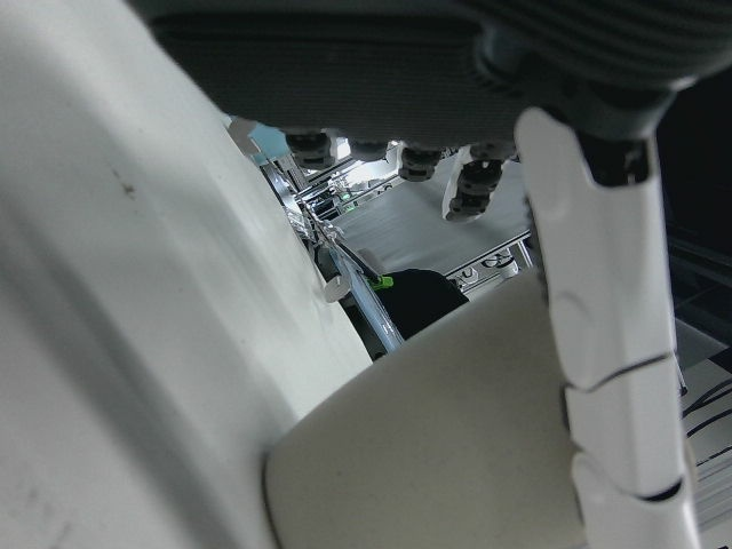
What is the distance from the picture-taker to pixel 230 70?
0.262ft

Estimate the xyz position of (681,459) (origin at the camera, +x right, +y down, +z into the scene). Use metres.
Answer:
(0.051, 0.031, 0.087)

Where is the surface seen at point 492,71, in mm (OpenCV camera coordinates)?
(18, -28, 75)

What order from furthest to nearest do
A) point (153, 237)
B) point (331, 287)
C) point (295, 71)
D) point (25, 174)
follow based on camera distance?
point (331, 287)
point (153, 237)
point (25, 174)
point (295, 71)

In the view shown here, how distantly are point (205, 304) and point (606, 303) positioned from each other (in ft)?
0.477

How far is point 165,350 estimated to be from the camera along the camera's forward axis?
0.472 ft

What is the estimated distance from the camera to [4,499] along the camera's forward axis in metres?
0.076

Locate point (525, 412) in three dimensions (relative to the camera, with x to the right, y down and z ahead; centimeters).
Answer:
(3.8, 3.4, 12.8)

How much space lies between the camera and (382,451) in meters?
0.138

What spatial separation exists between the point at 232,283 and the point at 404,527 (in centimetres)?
13.3

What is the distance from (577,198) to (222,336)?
14.4cm

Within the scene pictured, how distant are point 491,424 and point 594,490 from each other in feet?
0.117

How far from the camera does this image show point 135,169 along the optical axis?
0.623 feet

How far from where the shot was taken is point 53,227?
0.123 m

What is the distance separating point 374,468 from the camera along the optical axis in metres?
0.139

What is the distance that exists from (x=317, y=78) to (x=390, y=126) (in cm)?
1.5

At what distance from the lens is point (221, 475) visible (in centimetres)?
13.9

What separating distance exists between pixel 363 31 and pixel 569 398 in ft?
0.224

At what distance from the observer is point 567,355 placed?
8.7 centimetres

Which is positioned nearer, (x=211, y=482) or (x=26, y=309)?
(x=26, y=309)

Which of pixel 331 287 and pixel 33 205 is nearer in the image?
pixel 33 205

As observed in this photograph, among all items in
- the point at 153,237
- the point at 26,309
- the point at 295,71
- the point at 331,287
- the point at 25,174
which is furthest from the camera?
the point at 331,287

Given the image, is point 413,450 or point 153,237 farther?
point 153,237
